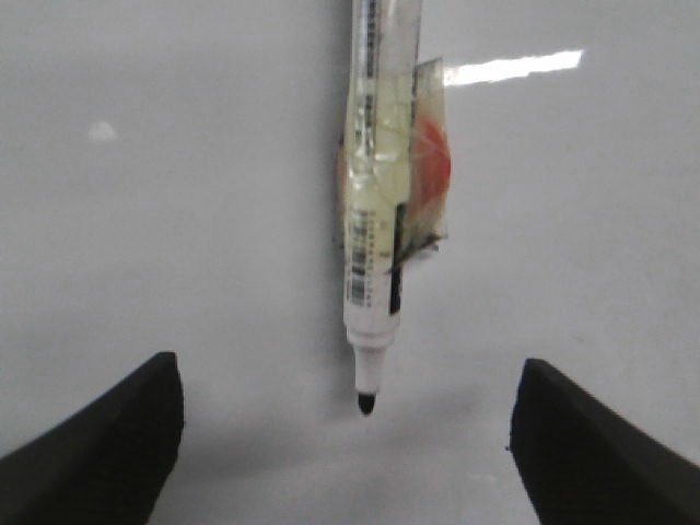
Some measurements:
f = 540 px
- the surface at (404, 296) distance from lens: 15.6 cm
- the white-barrelled black-tipped marker near (372, 219) vs the surface at (339, 496) farther: the surface at (339, 496)
- how much farther the surface at (391, 464) is than the surface at (483, 118): 2.4 cm
- direct distance the surface at (168, 311)–the white-barrelled black-tipped marker near (372, 219): 6.8 cm
- the surface at (515, 48) distance to camera: 14.1 cm
- sensor-to-surface at (10, 16) distance: 13.7 cm
- the surface at (168, 311) depth estimate: 15.5 cm
